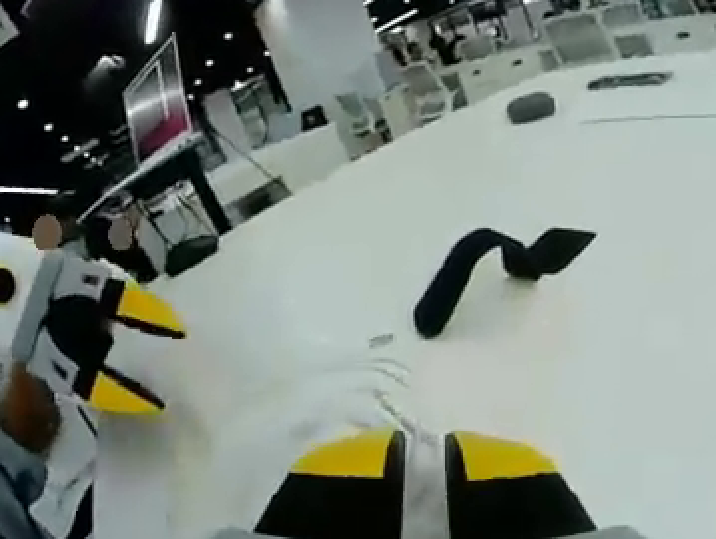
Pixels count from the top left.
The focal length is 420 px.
* **far object the point at column 222, row 250 vs the point at column 555, row 156:** point at column 222, row 250
* **viewer distance to the point at column 499, row 166 (inches):** 15.7
* **nearer the camera, the point at column 683, row 48 or the point at column 397, row 110:** point at column 683, row 48
* **the point at column 555, row 156 distance from the point at column 499, row 166 (inches):** 2.3
